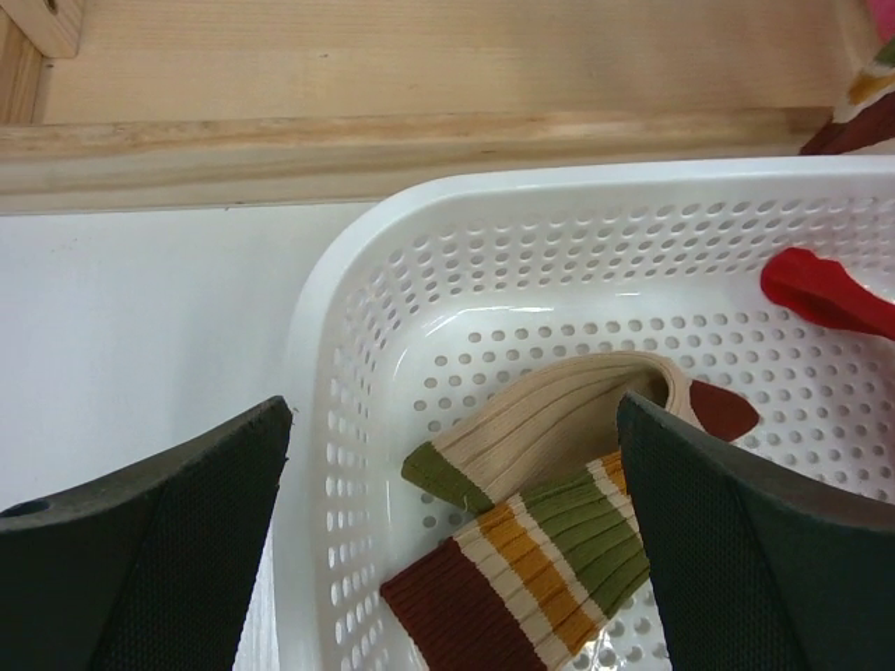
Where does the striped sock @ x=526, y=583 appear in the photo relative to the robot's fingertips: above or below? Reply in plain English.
The striped sock @ x=526, y=583 appears below the robot's fingertips in the photo.

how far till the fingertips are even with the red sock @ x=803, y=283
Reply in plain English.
Along the gripper's pointing direction, the red sock @ x=803, y=283 lies ahead of the fingertips by 0.105 m.

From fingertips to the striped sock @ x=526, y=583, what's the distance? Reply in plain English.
The Euclidean distance from the gripper fingertips to the striped sock @ x=526, y=583 is 0.127 m.

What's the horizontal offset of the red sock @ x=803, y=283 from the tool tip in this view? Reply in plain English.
The lateral move that lines the hand up with the red sock @ x=803, y=283 is 0.168 m right.

